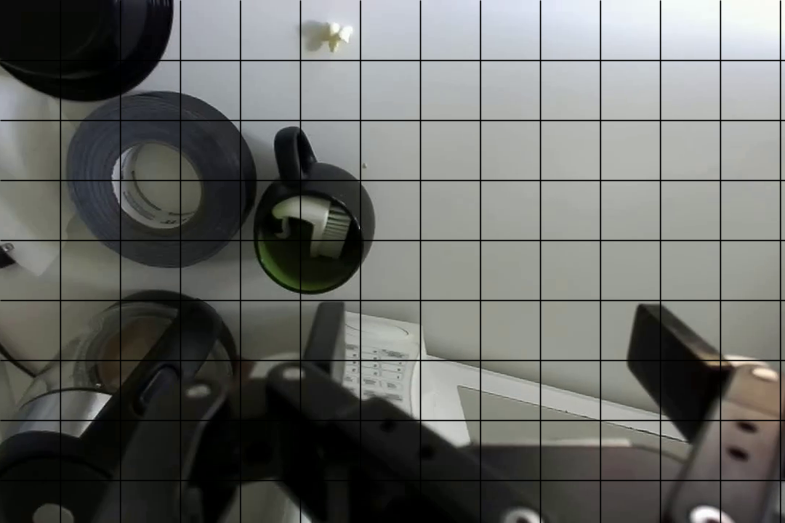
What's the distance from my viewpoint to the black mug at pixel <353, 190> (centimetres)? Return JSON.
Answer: {"value_cm": 44.0}
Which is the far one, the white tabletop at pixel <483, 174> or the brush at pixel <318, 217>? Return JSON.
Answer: {"value": "white tabletop"}
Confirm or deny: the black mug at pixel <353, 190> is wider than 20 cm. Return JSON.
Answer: {"value": false}
